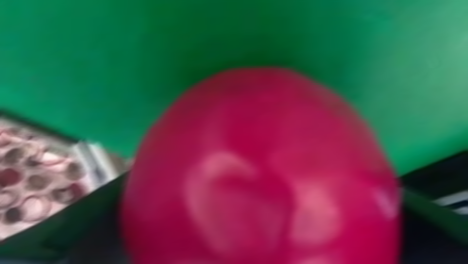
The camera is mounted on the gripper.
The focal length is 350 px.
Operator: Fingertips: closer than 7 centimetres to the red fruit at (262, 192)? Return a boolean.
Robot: True
